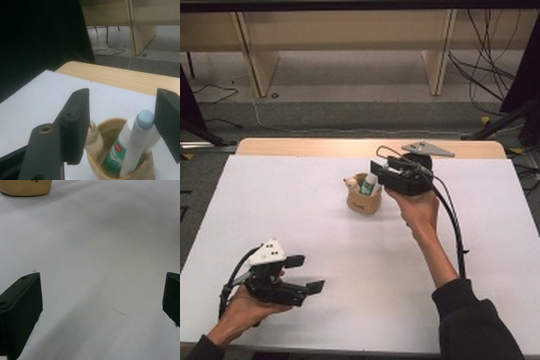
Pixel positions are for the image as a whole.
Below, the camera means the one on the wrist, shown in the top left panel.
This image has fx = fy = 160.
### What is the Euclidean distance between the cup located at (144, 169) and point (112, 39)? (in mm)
roughly 2281 mm

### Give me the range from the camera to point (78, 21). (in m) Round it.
roughly 1.30 m

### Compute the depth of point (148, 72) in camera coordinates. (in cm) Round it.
roughly 151 cm

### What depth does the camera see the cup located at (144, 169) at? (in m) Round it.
roughly 0.15 m

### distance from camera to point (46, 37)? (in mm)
roughly 1308 mm

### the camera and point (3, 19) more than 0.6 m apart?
yes

